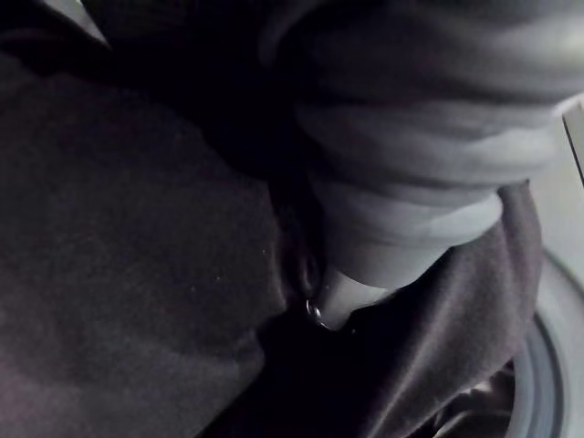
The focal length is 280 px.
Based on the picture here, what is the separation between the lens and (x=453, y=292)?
0.078 metres

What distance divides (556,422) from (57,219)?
1.297 ft

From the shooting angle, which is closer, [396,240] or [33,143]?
[396,240]

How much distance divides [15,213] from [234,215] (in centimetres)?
6.9

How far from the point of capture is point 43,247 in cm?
8.3

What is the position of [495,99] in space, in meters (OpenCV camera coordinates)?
(0.035, -0.023, 0.050)

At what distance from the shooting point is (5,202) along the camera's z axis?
84 mm

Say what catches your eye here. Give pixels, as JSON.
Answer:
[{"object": "dark cloth", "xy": [138, 229]}]

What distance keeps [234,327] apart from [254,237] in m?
0.029

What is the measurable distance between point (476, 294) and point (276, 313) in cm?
6.2

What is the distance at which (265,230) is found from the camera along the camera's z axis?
0.081 m

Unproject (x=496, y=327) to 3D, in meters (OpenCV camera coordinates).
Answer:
(0.060, 0.030, 0.083)

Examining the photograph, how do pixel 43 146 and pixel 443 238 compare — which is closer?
pixel 443 238

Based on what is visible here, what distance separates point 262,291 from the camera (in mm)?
84

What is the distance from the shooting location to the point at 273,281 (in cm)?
8.4

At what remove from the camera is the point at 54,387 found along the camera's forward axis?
2.98 inches

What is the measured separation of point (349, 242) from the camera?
0.208ft
